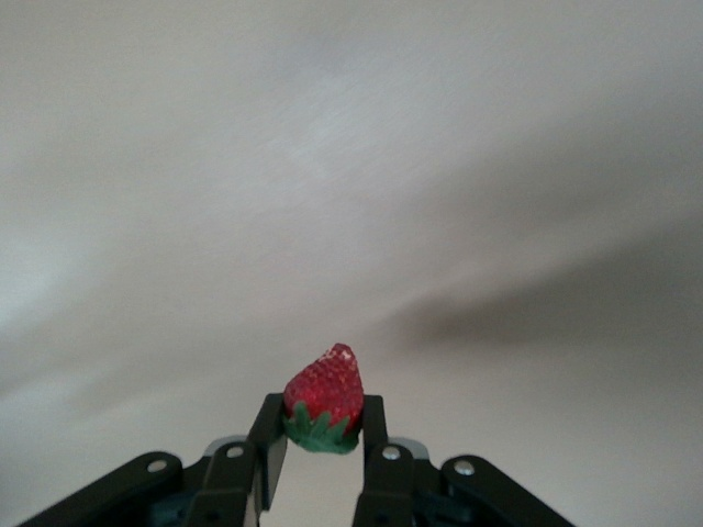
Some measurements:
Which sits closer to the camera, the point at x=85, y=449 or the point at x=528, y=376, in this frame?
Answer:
It's the point at x=528, y=376.
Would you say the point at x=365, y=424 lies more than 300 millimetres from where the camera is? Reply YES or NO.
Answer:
NO
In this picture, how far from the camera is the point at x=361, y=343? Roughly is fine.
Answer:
255 millimetres or so.
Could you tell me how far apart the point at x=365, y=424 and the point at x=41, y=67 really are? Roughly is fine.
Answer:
290 millimetres or so.
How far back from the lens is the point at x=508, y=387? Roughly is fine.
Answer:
239 millimetres or so.
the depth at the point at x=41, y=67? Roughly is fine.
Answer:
It's 260 millimetres away.
